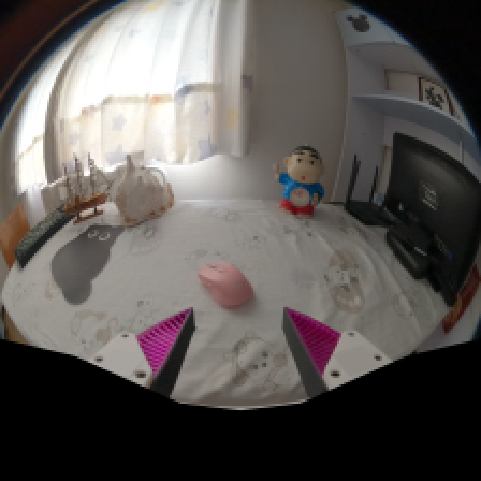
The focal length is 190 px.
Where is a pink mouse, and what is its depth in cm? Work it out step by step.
Position in the image: (228, 286)
Edge pixels: (212, 296), (236, 272)
Span in pixels = sqrt((236 - 212)**2 + (296 - 272)**2) = 34 px
True span ~ 5.7 cm
Distance = focal length * true span / span in pixels = 190 * 5.7 / 34 = 31.9 cm
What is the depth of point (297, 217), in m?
0.572
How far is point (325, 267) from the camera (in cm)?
38.6
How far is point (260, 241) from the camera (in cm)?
45.4
